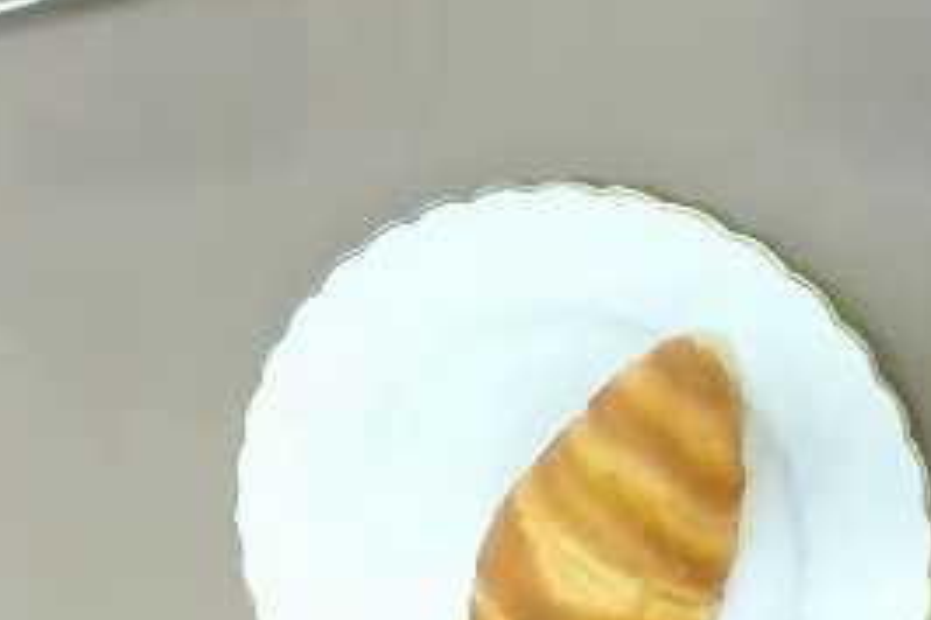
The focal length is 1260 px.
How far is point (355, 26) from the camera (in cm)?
38.0
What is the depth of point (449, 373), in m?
0.38
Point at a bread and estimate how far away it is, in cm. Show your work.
Position in the image: (610, 537)
Opposite edges: (490, 524), (731, 570)
Size in pixels = sqrt((731 - 490)**2 + (570 - 524)**2) = 245 px
Real size ~ 6.9 cm
Depth = focal length * real size / size in pixels = 1260 * 6.9 / 245 = 35.5 cm
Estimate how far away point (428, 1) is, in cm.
37.2
